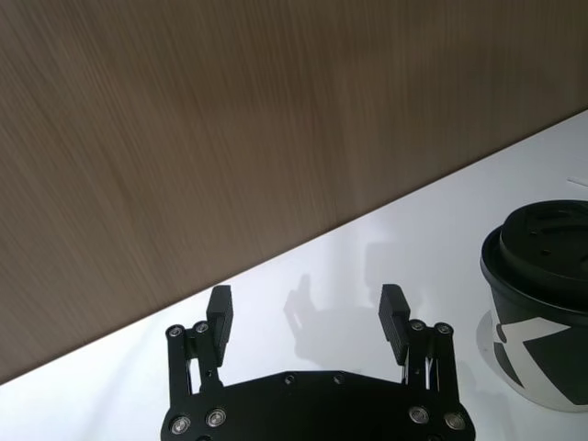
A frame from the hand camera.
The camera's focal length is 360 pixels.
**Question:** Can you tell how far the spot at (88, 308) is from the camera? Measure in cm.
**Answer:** 35.7

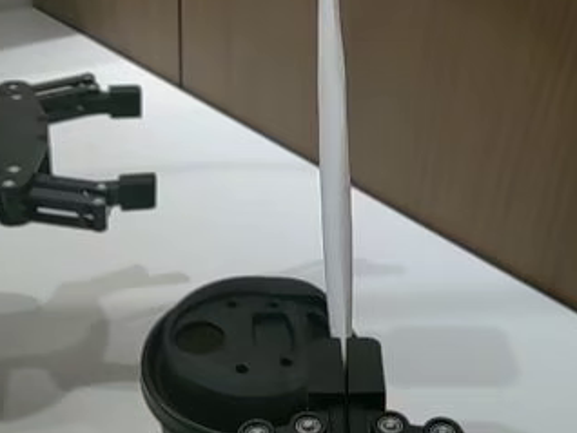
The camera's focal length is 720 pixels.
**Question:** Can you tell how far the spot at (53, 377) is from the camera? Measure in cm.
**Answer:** 39.3

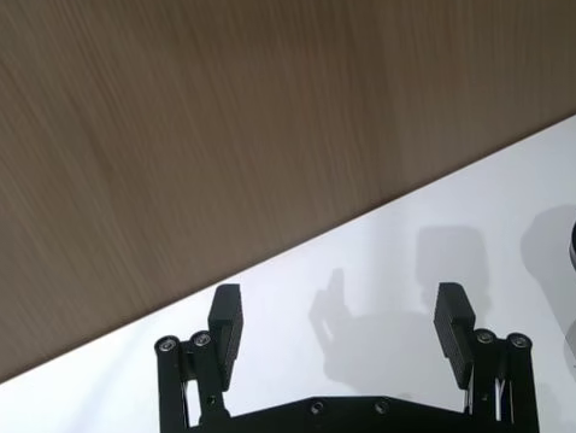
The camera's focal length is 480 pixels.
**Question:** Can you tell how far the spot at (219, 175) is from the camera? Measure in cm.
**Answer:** 37.9

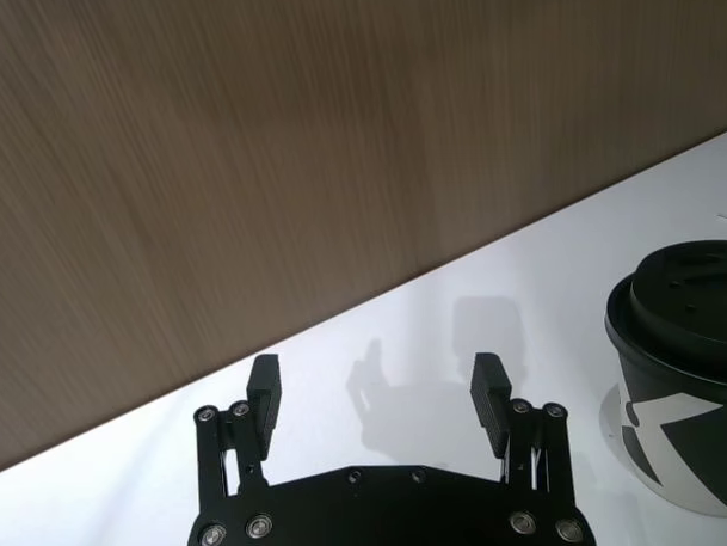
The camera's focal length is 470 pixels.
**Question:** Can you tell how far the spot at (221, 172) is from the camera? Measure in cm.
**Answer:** 33.9

